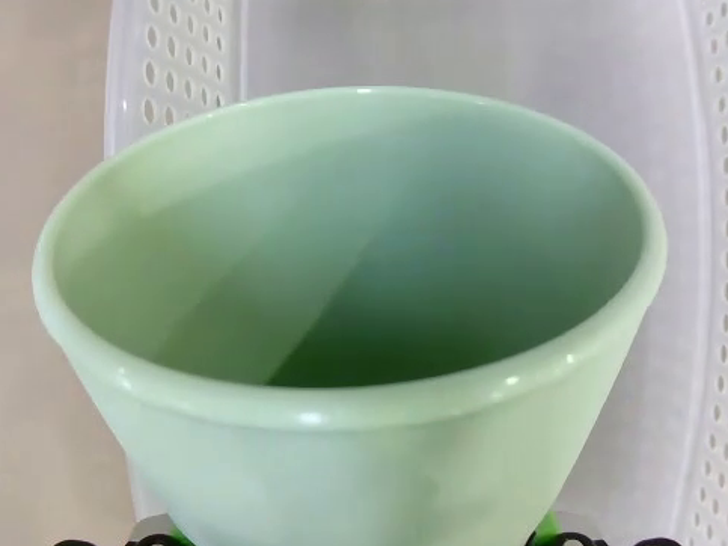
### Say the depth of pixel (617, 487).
19.8 cm

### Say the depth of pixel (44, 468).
23.3 cm

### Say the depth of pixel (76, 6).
21.4 cm

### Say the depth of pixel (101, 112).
21.5 cm

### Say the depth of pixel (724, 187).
17.9 cm

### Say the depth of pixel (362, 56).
20.0 cm

